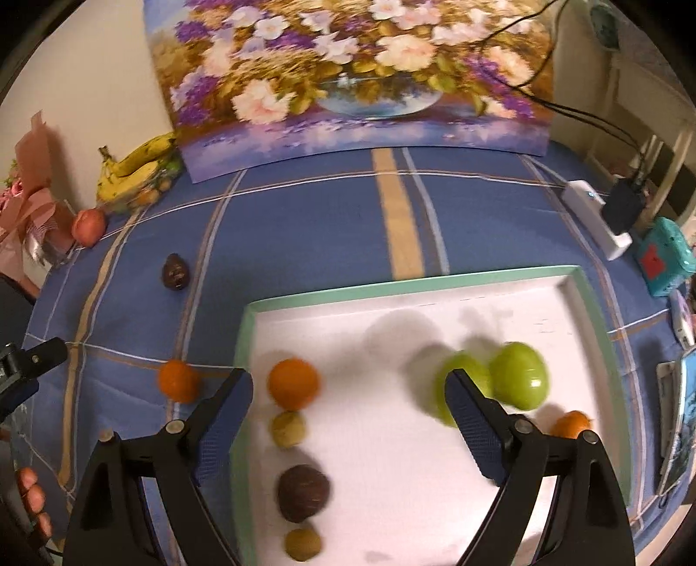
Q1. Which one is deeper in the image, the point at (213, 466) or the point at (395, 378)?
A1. The point at (395, 378) is the farther one.

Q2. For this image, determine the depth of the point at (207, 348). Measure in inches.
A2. Roughly 8.0 inches from the viewpoint.

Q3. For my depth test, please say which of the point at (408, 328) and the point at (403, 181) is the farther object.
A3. It would be the point at (403, 181).

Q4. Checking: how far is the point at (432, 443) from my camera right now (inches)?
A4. The camera is 5.9 inches from the point at (432, 443).

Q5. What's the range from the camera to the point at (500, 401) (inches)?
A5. The camera is 5.7 inches from the point at (500, 401).

